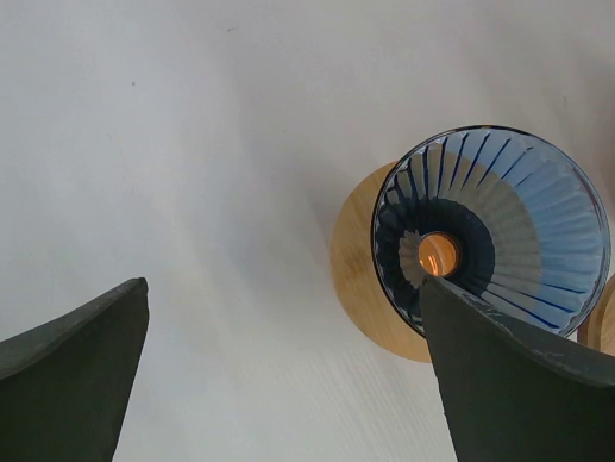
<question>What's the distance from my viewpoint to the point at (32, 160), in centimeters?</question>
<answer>42.4 cm.</answer>
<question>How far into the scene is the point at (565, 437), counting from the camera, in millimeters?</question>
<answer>74 mm.</answer>
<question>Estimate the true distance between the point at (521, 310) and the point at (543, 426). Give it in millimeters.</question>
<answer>148 mm.</answer>
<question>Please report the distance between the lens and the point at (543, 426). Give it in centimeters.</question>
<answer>8.1 cm.</answer>
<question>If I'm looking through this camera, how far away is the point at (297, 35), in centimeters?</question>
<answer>44.2 cm.</answer>
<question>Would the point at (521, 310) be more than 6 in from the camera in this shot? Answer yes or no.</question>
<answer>Yes.</answer>
